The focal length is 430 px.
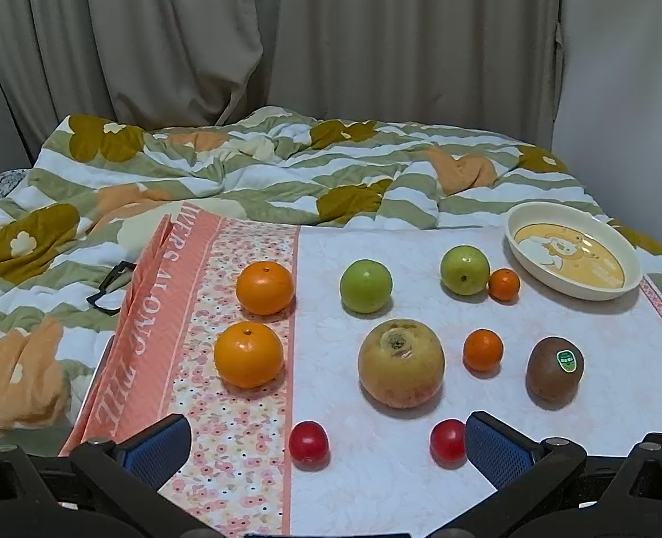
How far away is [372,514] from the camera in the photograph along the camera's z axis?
10.40 inches

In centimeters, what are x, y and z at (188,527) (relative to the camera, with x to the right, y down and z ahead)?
(-2.4, 4.3, 6.0)

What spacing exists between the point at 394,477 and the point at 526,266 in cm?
30.7

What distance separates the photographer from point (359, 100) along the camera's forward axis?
155.9cm

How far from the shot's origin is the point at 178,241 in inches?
21.22

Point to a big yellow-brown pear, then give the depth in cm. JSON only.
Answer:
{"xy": [400, 363], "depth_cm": 31.4}

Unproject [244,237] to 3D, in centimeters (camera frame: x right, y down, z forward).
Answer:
(-11.3, -4.2, 55.0)

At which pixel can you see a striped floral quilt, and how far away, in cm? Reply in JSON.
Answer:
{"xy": [213, 179], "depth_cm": 108.0}

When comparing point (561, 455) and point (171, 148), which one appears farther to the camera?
point (171, 148)

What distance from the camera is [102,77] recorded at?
51.60 inches

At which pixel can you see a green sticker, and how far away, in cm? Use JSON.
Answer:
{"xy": [567, 361], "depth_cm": 32.4}

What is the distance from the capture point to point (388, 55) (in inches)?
56.68

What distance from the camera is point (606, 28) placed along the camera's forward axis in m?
0.995

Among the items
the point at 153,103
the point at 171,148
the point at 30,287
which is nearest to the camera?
the point at 30,287

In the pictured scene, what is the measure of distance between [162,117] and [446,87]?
42.04 inches

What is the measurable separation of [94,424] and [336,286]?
0.935ft

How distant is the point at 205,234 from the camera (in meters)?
0.567

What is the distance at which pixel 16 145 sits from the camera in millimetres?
1317

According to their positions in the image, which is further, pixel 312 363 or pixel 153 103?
pixel 153 103

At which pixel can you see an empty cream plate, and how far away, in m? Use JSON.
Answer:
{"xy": [574, 252], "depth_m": 0.519}

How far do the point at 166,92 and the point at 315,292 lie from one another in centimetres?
125.0
